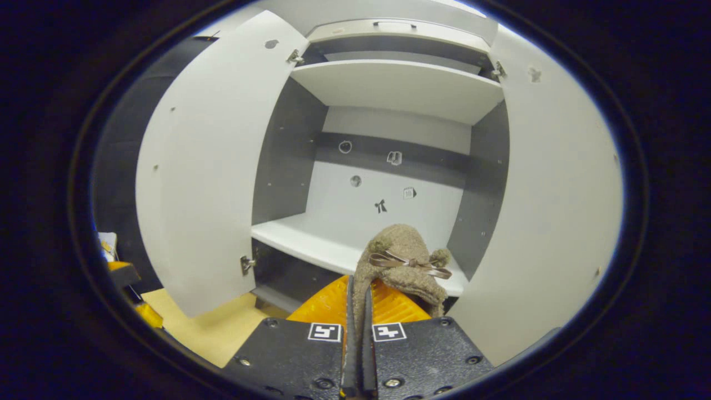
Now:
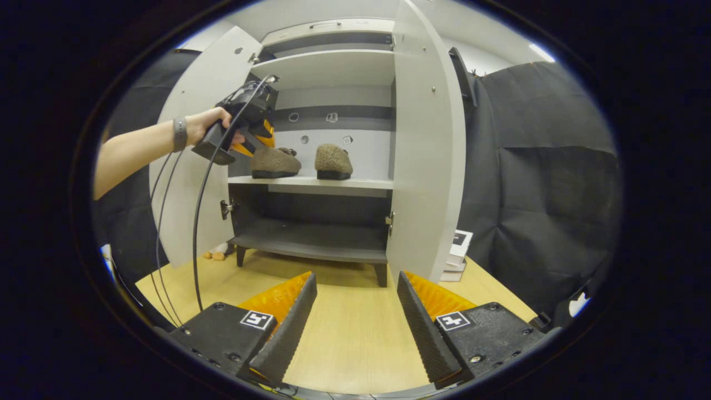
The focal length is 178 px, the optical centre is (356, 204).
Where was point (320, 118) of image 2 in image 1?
[379, 156]
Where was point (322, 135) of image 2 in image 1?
[379, 181]
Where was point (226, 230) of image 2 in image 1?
[247, 283]
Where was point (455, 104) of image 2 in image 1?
moved
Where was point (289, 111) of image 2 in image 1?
[340, 138]
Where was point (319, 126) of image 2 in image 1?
[376, 166]
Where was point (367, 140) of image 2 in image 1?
[434, 197]
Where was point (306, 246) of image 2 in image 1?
hidden
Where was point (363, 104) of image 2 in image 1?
[436, 145]
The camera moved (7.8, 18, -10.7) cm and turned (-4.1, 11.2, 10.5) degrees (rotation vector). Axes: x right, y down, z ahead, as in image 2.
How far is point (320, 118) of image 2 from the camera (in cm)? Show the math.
Same point in image 1: (379, 156)
Lens distortion: too large to triangulate
Estimated depth ≈ 62.5 cm
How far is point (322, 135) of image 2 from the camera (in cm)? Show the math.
Same point in image 1: (379, 181)
Lens distortion: too large to triangulate
Estimated depth ≈ 63.9 cm
